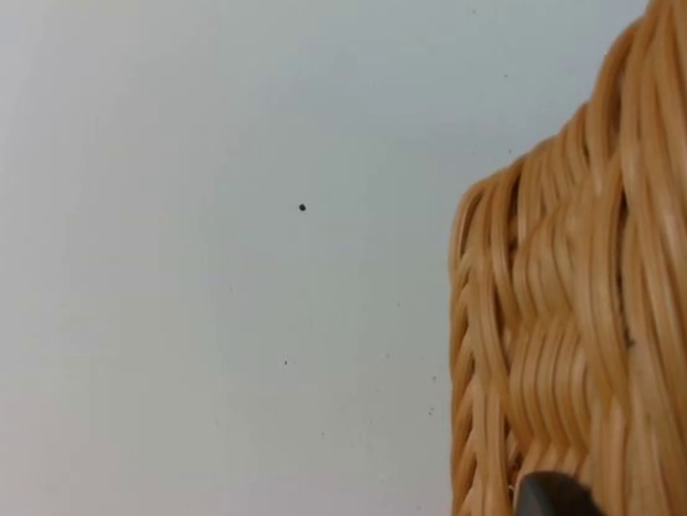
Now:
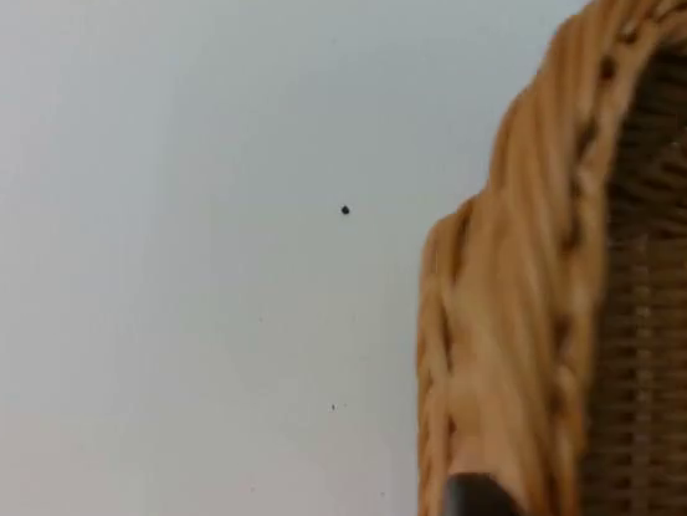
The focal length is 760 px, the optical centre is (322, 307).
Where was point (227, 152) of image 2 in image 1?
[209, 156]
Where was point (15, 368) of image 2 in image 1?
[32, 317]
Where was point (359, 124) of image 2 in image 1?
[317, 139]
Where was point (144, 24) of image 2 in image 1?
[147, 51]
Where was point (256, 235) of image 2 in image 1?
[229, 223]
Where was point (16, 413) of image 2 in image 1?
[31, 352]
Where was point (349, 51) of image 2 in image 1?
[312, 80]
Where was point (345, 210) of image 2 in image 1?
[302, 207]
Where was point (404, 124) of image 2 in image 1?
[354, 141]
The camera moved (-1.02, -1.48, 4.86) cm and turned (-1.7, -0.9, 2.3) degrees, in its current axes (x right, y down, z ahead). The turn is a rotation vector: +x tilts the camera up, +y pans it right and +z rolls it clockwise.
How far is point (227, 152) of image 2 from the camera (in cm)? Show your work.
Match in image 1: (209, 156)
Lens distortion: small
With the camera's turn undone = (209, 156) rotated by (1.7, 0.9, -2.3) degrees = (214, 137)
Shift in y = 137 − 152 = -15 px
Pixels from centre = 137 − 307 = -170 px
Depth = (focal length × move down − pixels from centre × move ahead) / shift = (760 × (-1.48) − (-170) × 4.86) / (-15) = (-1124.8 − (-826.2)) / (-15) = -298.6 / (-15) = 19.9 cm
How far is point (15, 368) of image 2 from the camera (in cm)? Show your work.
Match in image 1: (32, 317)
Lens distortion: small
With the camera's turn undone = (32, 317) rotated by (1.7, 0.9, -2.3) degrees = (46, 306)
Shift in y = 306 − 368 = -62 px
Pixels from centre = 306 − 307 = -1 px
Depth = (focal length × move down − pixels from centre × move ahead) / shift = (760 × (-1.48) − (-1) × 4.86) / (-62) = (-1124.8 − (-4.86)) / (-62) = -1119.94 / (-62) = 18.1 cm
